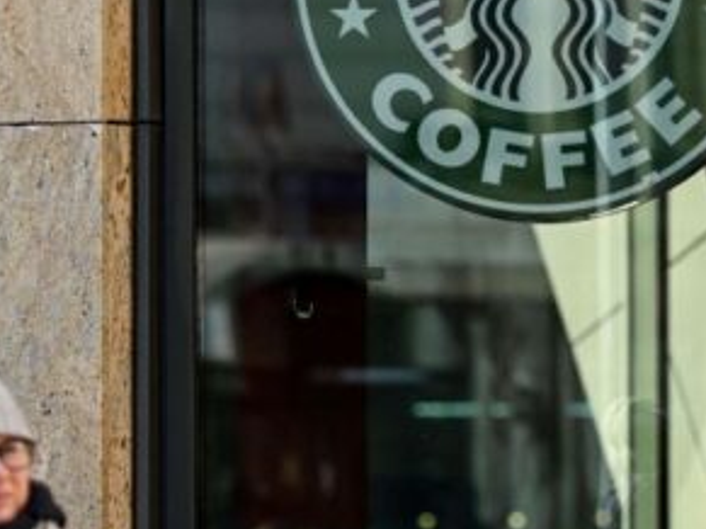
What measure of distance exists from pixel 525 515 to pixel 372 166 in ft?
6.81

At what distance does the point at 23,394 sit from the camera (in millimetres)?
14246

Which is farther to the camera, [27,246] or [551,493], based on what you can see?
[551,493]

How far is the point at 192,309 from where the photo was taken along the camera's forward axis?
1468 centimetres

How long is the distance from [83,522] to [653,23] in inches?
74.9

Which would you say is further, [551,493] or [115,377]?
[551,493]

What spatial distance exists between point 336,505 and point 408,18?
3.92 feet

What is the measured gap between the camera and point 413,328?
1552cm

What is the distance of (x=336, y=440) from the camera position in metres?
15.2

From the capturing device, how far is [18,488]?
9.80 m

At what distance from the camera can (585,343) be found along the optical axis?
1715 cm

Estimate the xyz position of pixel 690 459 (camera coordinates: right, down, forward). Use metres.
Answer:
(0.84, 0.49, 15.79)

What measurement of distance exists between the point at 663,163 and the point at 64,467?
1.71 meters

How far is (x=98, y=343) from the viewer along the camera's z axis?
559 inches

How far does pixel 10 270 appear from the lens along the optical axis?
14.3 m

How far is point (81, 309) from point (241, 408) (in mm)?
764

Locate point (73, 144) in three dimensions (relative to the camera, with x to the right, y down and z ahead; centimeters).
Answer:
(-63, -27, 1423)

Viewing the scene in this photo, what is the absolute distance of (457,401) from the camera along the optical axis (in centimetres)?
1664

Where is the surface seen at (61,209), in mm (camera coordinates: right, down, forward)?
(-653, -123, 14204)

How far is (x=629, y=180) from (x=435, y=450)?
1451mm
